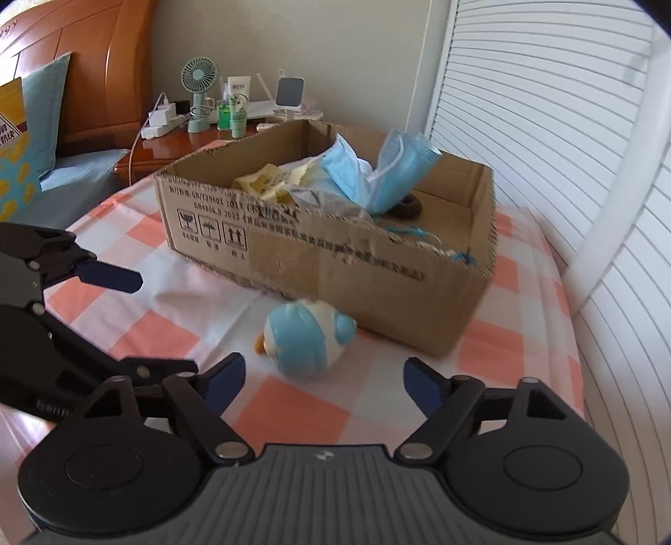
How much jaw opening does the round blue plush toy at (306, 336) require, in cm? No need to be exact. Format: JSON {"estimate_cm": 5}
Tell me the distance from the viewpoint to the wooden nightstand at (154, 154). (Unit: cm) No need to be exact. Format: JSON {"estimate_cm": 59}
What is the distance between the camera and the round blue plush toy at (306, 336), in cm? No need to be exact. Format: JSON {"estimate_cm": 16}
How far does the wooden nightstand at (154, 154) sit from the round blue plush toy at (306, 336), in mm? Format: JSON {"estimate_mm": 663}
